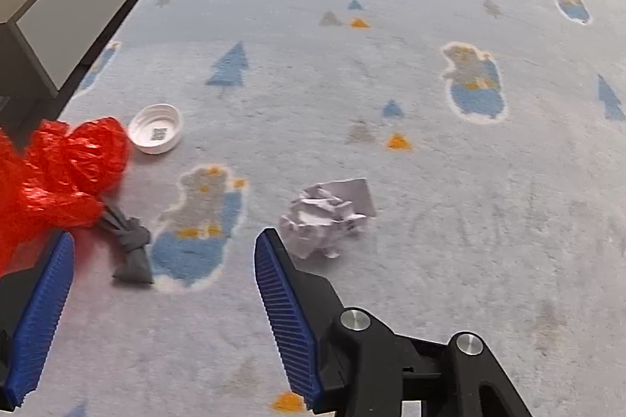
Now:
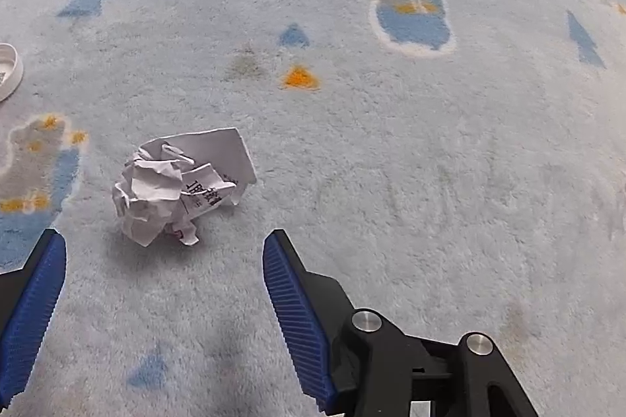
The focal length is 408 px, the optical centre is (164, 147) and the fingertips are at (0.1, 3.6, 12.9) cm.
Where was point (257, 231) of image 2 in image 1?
[373, 249]
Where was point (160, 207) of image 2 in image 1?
[318, 230]
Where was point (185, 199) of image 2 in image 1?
[333, 225]
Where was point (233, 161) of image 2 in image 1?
[361, 201]
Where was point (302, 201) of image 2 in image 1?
[403, 229]
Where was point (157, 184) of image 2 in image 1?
[316, 215]
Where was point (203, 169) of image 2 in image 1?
[346, 205]
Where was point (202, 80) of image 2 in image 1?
[330, 143]
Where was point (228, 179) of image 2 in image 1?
[358, 213]
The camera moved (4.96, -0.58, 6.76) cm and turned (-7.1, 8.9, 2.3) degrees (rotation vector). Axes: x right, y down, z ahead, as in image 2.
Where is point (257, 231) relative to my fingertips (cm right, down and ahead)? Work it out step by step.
Same point in image 1: (373, 249)
Lens distortion: too large to triangulate
Depth ≈ 15.3 cm
Right of the camera ≈ 3.6 cm
Down from the camera ≈ 3.3 cm
Offset = (right, down, depth) − fingertips = (3.6, 3.3, 15.3) − (0.1, 3.6, 12.9) = (3.5, -0.3, 2.4) cm
Between the fingers? no
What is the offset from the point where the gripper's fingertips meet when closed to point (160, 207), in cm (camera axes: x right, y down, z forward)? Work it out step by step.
Same point in image 1: (318, 230)
Lens distortion: too large to triangulate
Depth ≈ 13.8 cm
Right of the camera = (x − centre x) × depth ÷ focal length = (160 − 164) × 13.8 ÷ 408 = -0.1 cm
Down from the camera = (y − centre y) × depth ÷ focal length = (207 − 147) × 13.8 ÷ 408 = 2.0 cm
Offset = (right, down, depth) − fingertips = (-0.1, 2.0, 13.8) − (0.1, 3.6, 12.9) = (-0.2, -1.6, 0.9) cm
Between the fingers? maybe
